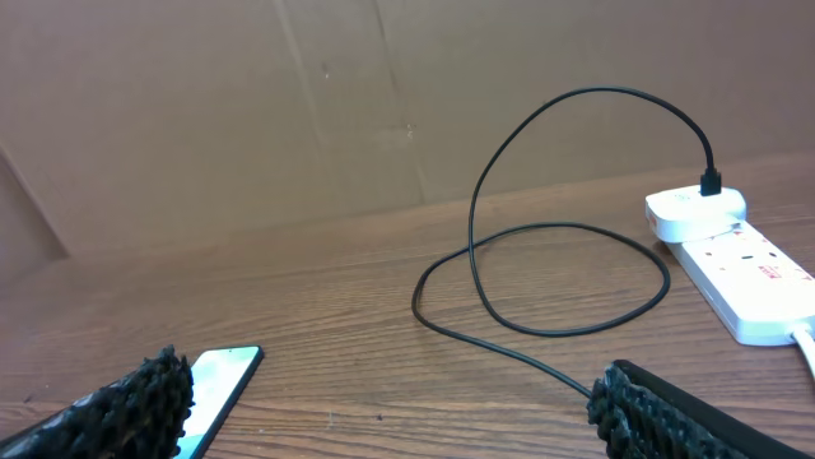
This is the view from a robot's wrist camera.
To be in line with the phone near <224, 367>, the fingertips should slide 178mm left.
From the lens, the phone near <224, 367> is about 405mm away.
